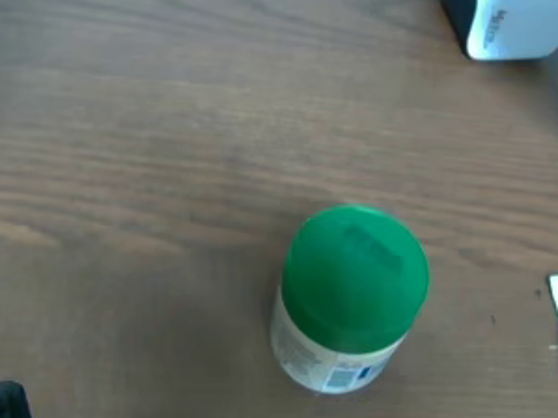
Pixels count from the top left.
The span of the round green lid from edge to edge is 6 cm.
